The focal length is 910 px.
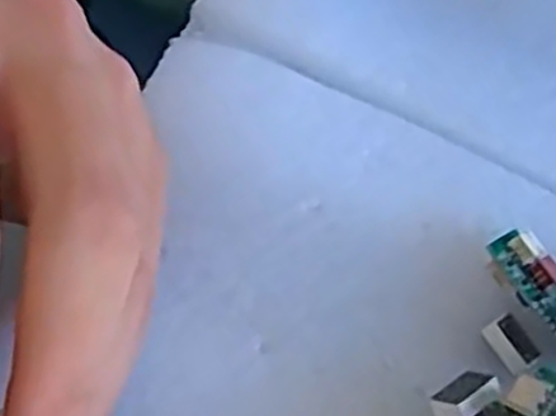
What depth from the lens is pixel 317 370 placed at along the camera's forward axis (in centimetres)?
19.7

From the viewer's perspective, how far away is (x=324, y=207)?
209 mm

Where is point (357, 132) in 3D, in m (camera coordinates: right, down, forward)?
(0.019, -0.018, 0.216)

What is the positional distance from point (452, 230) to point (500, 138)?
2.8cm

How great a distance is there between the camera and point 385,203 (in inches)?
8.24

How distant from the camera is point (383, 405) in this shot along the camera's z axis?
0.194 metres

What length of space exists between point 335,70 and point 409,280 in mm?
56

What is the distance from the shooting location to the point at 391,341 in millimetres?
199

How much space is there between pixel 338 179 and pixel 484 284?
0.041m

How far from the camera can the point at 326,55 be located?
0.226 m

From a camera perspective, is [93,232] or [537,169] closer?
[93,232]

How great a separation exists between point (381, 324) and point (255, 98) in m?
0.063

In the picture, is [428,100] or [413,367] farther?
[428,100]

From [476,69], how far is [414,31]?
0.019m

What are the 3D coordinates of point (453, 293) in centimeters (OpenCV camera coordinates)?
(3.9, 1.9, 20.2)

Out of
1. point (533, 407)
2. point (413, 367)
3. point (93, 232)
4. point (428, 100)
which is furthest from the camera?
point (428, 100)

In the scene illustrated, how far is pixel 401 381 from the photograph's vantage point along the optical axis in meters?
0.196

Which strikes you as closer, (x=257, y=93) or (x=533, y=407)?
(x=533, y=407)

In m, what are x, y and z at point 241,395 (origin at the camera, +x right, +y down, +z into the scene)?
(-0.008, 0.040, 0.194)

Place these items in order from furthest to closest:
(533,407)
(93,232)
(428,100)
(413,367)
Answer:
(428,100) → (413,367) → (533,407) → (93,232)

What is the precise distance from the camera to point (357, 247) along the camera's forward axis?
20.6 centimetres

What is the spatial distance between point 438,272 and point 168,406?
0.067 m

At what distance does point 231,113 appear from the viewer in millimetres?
221
